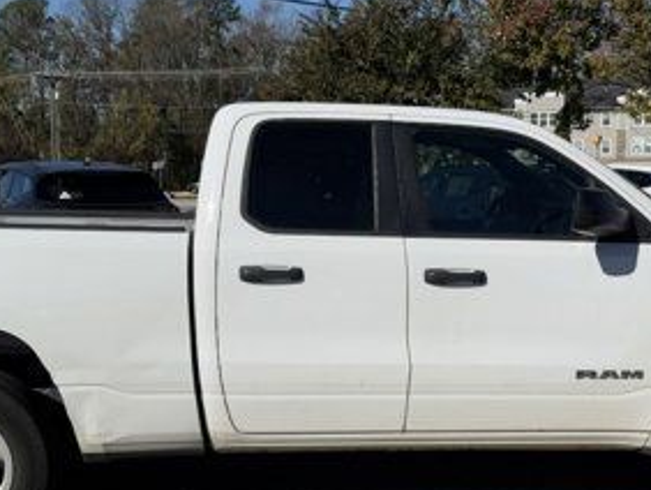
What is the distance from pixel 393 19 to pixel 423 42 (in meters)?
0.90

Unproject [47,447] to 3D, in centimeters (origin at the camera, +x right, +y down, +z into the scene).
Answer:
(-118, 86, 482)

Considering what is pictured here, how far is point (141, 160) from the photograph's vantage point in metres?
65.7

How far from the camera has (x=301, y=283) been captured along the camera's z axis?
4644 millimetres

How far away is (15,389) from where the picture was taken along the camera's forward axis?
15.4 ft

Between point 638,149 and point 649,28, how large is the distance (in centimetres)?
6216

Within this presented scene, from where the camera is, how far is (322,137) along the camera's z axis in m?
4.86

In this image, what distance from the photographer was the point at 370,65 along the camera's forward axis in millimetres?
24569

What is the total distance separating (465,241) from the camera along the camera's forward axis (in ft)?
15.5

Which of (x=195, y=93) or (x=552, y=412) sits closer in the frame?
(x=552, y=412)

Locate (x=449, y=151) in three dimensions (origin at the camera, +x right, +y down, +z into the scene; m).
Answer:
(0.54, -0.41, 4.91)

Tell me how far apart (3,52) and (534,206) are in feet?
254

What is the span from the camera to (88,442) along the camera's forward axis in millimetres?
4713

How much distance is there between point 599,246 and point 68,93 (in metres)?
72.0

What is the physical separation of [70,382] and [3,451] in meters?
0.41

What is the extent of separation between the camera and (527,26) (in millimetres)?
17562

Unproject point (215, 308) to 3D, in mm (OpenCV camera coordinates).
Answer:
(-447, 261, 4633)

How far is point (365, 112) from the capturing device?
16.0 feet

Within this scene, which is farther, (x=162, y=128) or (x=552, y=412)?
(x=162, y=128)

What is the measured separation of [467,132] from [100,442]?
2039 millimetres

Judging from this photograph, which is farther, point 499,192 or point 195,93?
point 195,93
